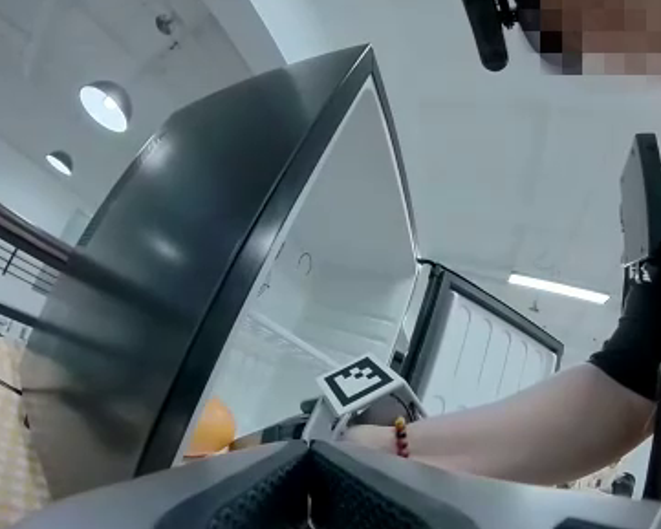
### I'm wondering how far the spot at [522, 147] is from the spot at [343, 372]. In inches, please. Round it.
Around 125 in.

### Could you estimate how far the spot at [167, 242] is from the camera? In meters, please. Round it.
Roughly 0.18 m.

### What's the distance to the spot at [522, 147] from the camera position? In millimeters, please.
Approximately 2442 mm.

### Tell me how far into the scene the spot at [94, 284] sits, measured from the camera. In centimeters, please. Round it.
Approximately 21 cm.

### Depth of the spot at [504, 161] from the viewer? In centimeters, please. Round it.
Around 265 cm.

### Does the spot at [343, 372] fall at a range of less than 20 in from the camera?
Yes.

